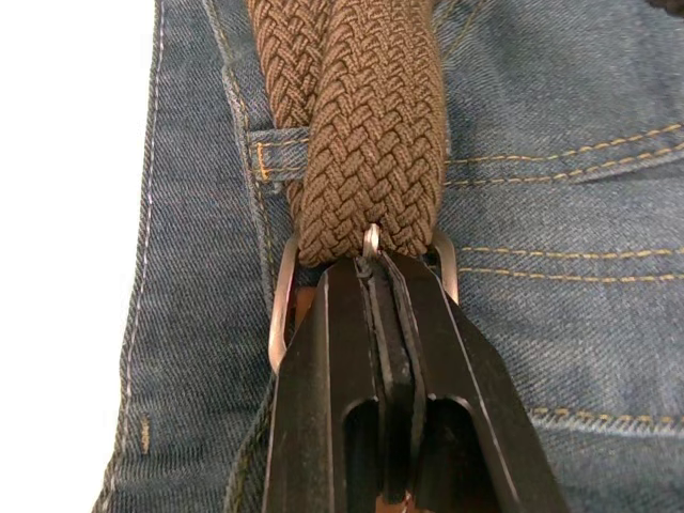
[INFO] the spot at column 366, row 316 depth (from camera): 0.068 meters
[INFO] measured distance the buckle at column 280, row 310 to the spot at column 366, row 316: 0.029 meters
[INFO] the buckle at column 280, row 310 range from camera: 0.091 meters
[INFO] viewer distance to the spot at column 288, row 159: 0.106 meters
